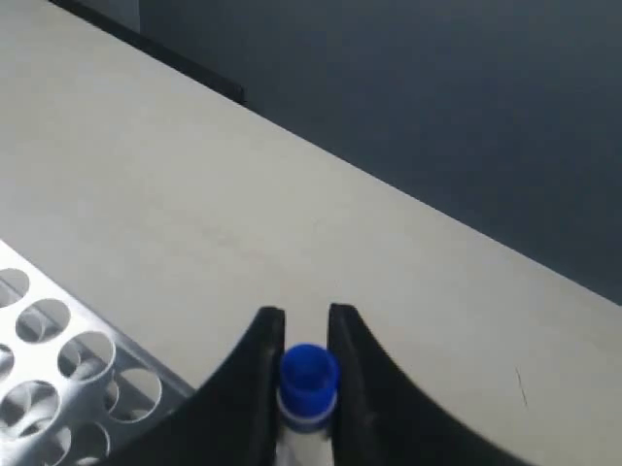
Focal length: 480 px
<question>Next: point (539,279) or point (141,345), which is closer to the camera?
1) point (141,345) 2) point (539,279)</question>
<answer>1</answer>
<question>please estimate depth for point (286,231)
1) 410 millimetres 2) 203 millimetres</question>
<answer>1</answer>
<question>Please report the distance between the lens and point (393,293).
1) 382 millimetres 2) 591 millimetres 3) 914 millimetres</question>
<answer>1</answer>
<question>Let me know whether point (504,405) is farther from the camera than 200 millimetres.
1) No 2) Yes</question>
<answer>2</answer>
<question>Which of point (120,317) and point (89,227) is the camera farther from?
1) point (120,317) 2) point (89,227)</question>
<answer>2</answer>
